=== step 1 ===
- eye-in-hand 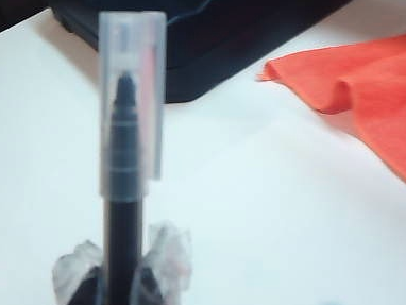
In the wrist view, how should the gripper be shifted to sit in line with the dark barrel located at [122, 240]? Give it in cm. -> right 0.0 cm, up 0.8 cm
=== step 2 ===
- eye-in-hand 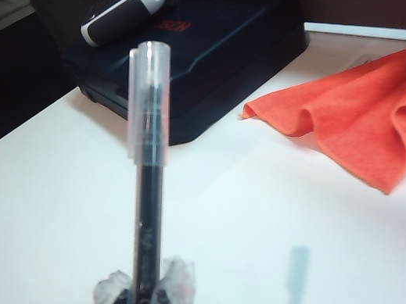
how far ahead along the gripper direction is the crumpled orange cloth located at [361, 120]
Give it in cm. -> 26.7 cm
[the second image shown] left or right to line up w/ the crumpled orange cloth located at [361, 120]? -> right
